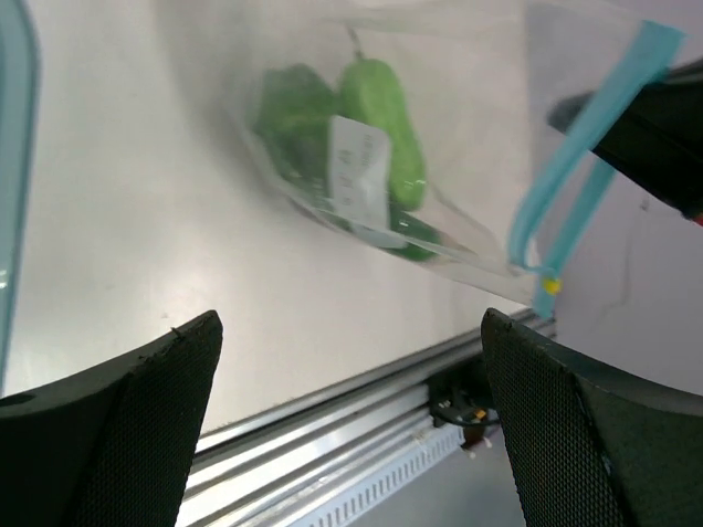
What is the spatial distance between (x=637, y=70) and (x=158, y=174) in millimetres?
303

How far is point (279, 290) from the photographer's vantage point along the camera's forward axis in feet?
1.292

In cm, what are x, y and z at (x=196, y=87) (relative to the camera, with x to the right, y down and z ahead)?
(-12.3, -13.9, 33.9)

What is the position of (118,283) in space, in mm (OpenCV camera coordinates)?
(-164, 14, 301)

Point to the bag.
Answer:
(363, 165)

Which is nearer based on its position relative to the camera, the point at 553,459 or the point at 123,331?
the point at 553,459

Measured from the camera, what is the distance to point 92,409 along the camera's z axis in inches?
3.02

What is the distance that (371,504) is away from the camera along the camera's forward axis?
0.484 meters

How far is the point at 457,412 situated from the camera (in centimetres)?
56.4

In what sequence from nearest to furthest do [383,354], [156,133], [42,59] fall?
[42,59]
[156,133]
[383,354]

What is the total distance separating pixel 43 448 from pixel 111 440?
0.060 feet

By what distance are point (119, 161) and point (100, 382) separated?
0.261 meters

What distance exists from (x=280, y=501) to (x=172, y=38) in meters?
0.406

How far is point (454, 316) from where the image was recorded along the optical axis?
59.4 cm

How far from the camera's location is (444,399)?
555 millimetres

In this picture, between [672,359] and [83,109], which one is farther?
[672,359]

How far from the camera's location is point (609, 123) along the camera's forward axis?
214 mm

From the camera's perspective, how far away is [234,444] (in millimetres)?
368
